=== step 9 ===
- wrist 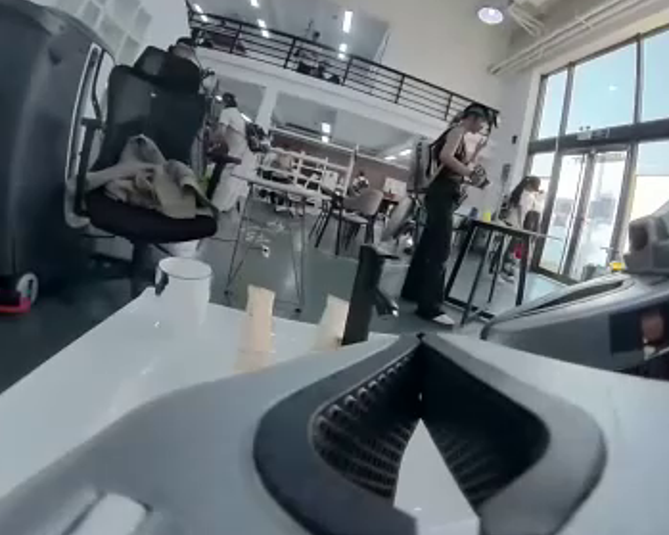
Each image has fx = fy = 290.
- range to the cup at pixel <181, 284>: 1.3 ft
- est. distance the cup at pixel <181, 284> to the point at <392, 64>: 22.1 ft
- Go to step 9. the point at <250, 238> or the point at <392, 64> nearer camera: the point at <250, 238>
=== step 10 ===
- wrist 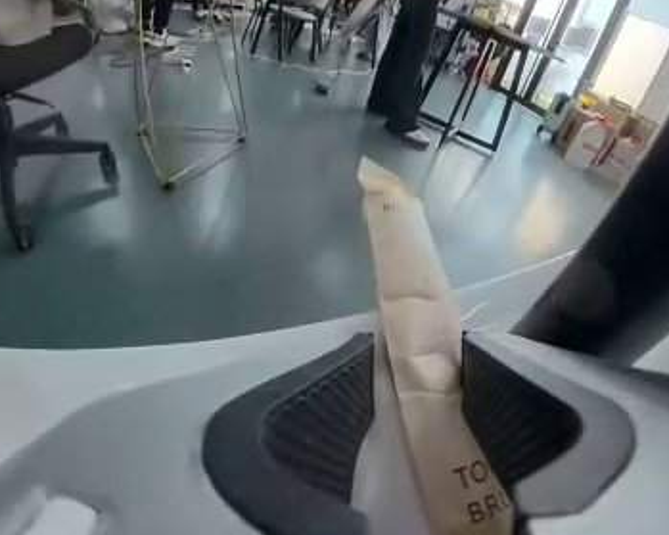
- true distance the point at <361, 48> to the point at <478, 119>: 6.8 ft
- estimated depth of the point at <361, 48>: 10.1 ft
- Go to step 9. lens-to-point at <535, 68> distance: 13.6 ft
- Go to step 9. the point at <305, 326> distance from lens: 1.7 ft
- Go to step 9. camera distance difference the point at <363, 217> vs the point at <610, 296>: 10.5 ft
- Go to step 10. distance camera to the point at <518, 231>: 3.5 ft
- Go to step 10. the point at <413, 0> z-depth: 3.4 ft
